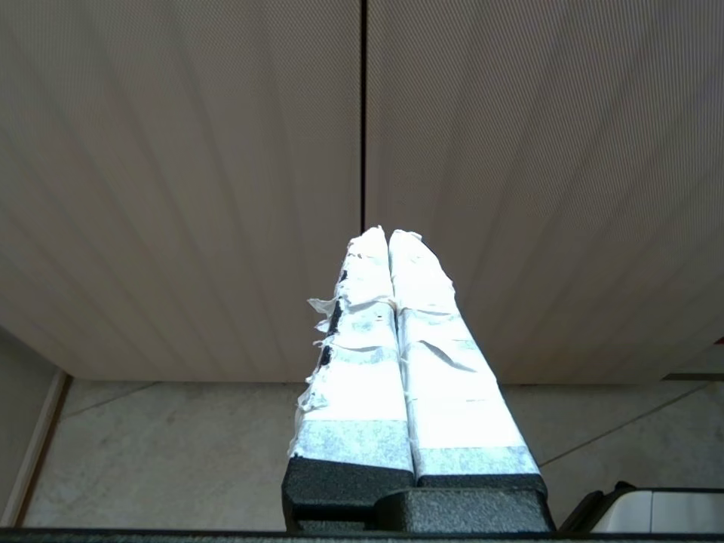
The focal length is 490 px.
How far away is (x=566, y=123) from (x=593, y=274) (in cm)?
19.8

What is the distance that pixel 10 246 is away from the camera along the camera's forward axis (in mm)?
414

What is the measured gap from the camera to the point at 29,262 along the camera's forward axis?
0.432 metres

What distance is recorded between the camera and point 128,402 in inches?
29.11

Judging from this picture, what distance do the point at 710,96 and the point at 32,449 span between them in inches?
33.15

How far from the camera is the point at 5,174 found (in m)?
0.337

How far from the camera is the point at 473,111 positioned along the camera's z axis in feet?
0.955

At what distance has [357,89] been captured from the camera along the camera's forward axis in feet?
0.908

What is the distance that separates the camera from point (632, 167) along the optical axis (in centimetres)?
33.3

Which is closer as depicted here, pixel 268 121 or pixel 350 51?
pixel 350 51

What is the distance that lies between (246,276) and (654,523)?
417mm

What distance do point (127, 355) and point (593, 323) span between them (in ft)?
1.839

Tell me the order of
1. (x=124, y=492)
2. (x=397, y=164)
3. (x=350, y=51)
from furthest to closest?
(x=124, y=492)
(x=397, y=164)
(x=350, y=51)

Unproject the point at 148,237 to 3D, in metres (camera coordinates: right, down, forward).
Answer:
(-0.175, -0.028, 0.397)

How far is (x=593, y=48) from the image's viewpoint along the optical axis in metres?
0.257

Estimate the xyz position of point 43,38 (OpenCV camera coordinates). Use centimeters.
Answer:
(-16.6, -12.1, 25.1)

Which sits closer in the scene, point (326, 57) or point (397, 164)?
point (326, 57)

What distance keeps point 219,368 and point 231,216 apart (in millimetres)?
339

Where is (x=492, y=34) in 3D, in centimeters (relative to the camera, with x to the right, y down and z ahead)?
(6.6, -11.9, 25.0)

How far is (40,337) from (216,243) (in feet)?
1.100

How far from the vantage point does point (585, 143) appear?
313 millimetres

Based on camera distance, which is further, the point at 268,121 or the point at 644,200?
the point at 644,200

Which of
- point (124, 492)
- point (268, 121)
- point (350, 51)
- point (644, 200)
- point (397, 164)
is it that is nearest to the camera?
point (350, 51)
